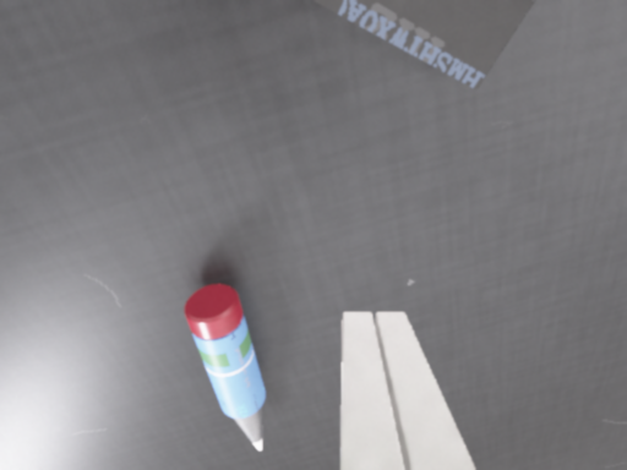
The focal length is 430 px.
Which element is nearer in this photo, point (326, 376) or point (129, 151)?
point (129, 151)

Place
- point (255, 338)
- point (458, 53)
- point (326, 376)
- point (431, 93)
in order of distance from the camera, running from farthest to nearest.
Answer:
1. point (326, 376)
2. point (255, 338)
3. point (431, 93)
4. point (458, 53)

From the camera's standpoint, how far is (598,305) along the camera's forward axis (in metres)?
0.195

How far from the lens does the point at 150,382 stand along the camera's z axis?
0.579 ft

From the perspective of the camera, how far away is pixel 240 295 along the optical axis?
0.158 meters

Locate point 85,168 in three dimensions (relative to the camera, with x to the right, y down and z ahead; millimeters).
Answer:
(-65, -19, 122)

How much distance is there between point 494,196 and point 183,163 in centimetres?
10.5

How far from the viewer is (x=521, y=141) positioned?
0.140m

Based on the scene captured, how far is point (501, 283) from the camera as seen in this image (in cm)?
17.6

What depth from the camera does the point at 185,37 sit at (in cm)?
10.7

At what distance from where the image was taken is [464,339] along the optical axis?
193 millimetres

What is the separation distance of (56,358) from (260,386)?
7.7 centimetres

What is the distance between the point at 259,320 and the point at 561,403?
0.609 feet

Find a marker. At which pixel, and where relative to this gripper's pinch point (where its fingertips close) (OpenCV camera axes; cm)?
[228,355], offset (-4.2, 1.4, 5.2)

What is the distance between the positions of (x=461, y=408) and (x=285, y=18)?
20.5 cm

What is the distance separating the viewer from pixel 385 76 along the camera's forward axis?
121mm

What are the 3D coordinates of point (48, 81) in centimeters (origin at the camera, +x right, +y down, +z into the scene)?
(-6.6, -3.8, 10.8)

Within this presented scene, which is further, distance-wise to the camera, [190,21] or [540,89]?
[540,89]
